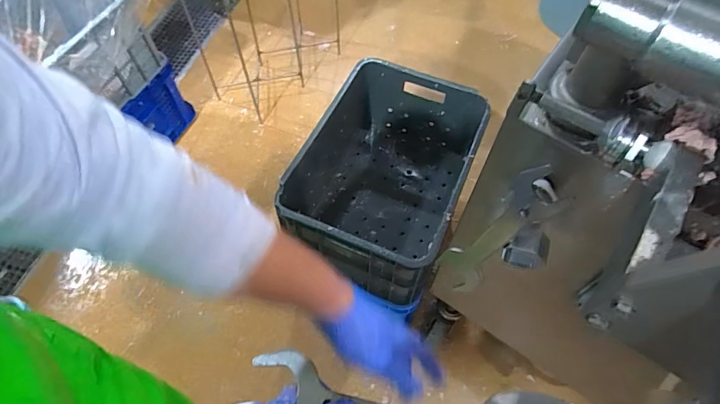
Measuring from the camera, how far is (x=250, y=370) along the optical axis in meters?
1.18

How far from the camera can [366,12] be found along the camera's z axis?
2062 mm

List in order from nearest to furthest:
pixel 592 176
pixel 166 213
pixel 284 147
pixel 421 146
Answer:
pixel 166 213, pixel 592 176, pixel 421 146, pixel 284 147

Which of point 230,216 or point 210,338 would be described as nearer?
point 230,216

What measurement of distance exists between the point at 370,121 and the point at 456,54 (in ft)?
2.71

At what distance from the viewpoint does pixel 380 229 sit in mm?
1125

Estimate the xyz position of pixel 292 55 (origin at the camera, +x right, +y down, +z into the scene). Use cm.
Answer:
(-28.0, -60.9, 179.6)

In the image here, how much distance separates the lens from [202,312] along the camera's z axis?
1.26m

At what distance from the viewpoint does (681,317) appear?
0.27 meters

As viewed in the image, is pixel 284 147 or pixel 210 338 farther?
pixel 284 147

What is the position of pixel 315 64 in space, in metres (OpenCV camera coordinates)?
(-0.185, -0.569, 1.788)

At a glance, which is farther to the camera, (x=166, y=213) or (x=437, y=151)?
(x=437, y=151)

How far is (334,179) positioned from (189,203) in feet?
2.83

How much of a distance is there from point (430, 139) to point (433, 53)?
785 mm

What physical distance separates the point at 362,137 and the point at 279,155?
38.5cm

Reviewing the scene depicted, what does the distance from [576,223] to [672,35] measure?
0.33m

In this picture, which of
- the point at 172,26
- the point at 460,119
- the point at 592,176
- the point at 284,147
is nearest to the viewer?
the point at 592,176

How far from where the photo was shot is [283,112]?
5.494 ft

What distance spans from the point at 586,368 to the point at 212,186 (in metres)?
0.74

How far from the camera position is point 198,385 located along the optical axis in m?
1.16

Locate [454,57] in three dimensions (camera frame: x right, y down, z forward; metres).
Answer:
(0.412, -0.632, 1.887)

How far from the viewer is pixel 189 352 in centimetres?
120.6

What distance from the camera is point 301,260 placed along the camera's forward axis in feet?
1.35
